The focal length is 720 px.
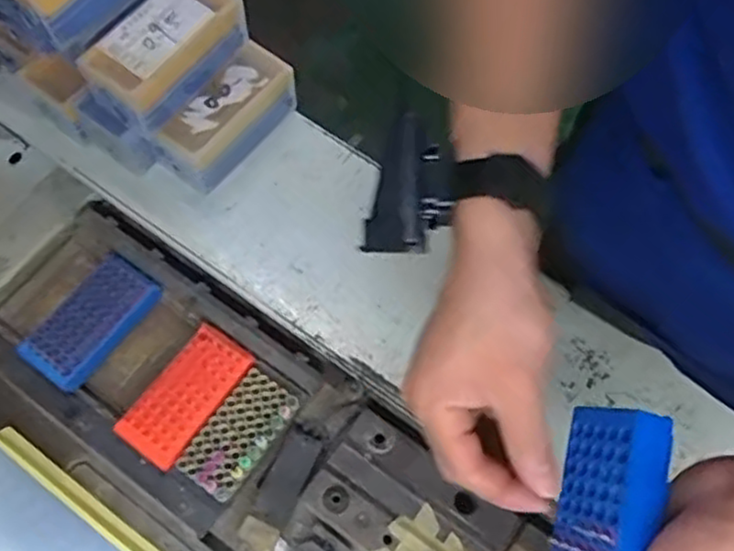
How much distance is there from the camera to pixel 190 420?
1.899 ft

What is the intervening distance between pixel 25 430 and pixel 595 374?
0.462m

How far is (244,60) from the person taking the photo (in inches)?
23.76

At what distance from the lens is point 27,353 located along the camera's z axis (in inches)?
23.63

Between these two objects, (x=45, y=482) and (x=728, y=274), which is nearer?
(x=728, y=274)

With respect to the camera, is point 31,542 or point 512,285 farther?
point 31,542

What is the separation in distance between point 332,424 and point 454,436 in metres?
0.261

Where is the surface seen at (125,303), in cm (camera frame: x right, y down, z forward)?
(-20.6, 2.4, 61.6)

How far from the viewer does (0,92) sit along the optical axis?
2.178ft

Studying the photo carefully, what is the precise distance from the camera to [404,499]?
579 millimetres

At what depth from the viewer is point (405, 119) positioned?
39.3 cm

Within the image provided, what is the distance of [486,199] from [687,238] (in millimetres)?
128

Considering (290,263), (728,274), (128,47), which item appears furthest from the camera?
(290,263)

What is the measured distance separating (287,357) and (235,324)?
54 millimetres

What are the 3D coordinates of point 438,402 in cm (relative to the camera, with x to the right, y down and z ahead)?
(3.6, 6.5, 36.4)

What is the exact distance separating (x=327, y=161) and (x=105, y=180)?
199 mm

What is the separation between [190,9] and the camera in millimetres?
559

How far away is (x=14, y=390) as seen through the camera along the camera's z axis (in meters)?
0.588

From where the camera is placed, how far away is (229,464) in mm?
570

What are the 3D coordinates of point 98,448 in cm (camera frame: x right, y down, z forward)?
(-21.3, 13.7, 57.1)

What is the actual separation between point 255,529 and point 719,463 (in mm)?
356

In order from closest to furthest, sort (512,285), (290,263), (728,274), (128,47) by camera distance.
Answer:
(512,285)
(728,274)
(128,47)
(290,263)

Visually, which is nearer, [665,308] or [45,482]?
[665,308]
